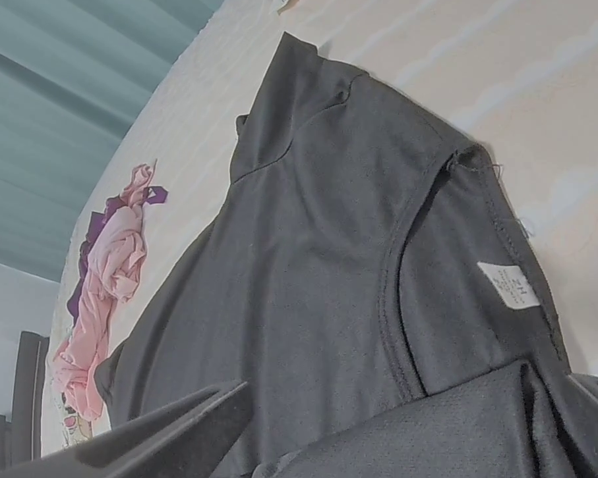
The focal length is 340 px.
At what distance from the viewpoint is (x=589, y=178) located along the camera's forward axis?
0.115m

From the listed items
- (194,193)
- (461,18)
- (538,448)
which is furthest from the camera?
(194,193)

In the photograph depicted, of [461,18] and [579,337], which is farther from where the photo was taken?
[461,18]

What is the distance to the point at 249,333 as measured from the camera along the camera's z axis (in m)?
0.262

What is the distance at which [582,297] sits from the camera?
0.349ft

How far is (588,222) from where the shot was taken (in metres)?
0.111

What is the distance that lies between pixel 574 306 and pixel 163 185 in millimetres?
616

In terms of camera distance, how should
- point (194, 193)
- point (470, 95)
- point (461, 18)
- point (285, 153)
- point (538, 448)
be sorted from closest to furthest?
point (538, 448) < point (470, 95) < point (461, 18) < point (285, 153) < point (194, 193)

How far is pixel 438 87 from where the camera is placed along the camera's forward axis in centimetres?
20.2

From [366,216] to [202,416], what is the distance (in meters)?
0.150

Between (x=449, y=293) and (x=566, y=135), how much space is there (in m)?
0.100

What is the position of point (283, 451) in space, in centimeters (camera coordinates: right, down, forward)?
(-1.6, 13.7, 20.8)

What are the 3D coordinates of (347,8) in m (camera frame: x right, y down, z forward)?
(0.042, -0.261, 0.339)

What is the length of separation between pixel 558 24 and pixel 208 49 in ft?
2.710

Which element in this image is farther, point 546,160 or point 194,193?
point 194,193

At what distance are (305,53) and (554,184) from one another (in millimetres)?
267

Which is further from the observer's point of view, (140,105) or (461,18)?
(140,105)

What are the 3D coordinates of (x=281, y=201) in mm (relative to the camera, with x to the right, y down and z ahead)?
(-14, -30, 281)

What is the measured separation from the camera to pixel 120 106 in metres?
1.602

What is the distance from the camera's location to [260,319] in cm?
26.0

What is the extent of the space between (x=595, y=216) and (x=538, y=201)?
0.028 meters

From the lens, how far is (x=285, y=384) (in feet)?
0.730

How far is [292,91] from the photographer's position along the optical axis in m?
0.311
